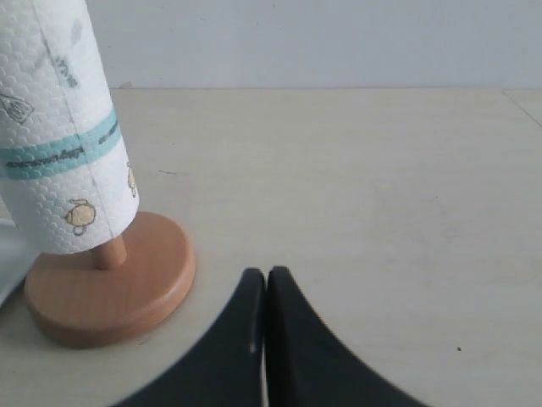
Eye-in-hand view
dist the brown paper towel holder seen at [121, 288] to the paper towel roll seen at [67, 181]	119 millimeters
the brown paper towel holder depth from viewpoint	314 millimeters
